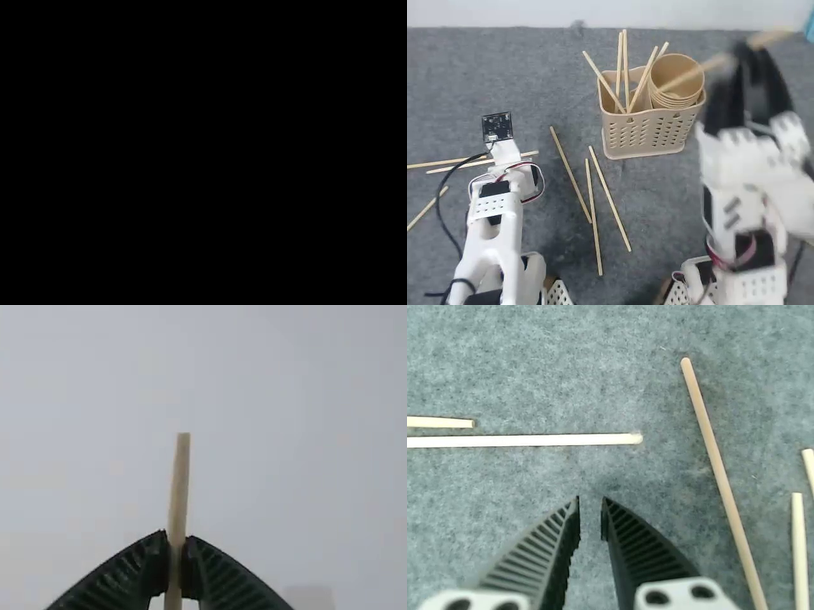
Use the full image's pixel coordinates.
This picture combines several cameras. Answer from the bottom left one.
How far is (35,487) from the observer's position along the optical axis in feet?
2.10

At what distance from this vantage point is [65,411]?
26.29 inches

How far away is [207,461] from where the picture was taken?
1.835ft

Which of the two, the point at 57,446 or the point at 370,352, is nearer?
the point at 370,352

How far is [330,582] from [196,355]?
0.37 metres

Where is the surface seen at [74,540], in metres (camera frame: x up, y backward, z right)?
(-0.121, -0.587, -0.189)

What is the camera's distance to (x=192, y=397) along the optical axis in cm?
59.7

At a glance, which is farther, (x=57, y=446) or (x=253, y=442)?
(x=57, y=446)

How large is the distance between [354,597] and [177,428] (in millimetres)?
318

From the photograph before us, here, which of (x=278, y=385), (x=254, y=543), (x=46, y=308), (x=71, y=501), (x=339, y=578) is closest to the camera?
(x=339, y=578)

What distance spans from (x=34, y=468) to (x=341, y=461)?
0.47m

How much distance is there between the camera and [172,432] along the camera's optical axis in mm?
589

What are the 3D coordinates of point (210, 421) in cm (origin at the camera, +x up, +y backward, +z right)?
(5.2, -57.6, 1.0)

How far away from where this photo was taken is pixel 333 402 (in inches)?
20.61

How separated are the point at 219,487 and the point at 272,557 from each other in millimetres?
115

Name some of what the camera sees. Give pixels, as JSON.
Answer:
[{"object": "chopstick", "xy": [179, 474]}]

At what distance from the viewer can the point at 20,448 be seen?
26.56 inches

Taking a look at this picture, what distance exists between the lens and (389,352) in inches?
20.42
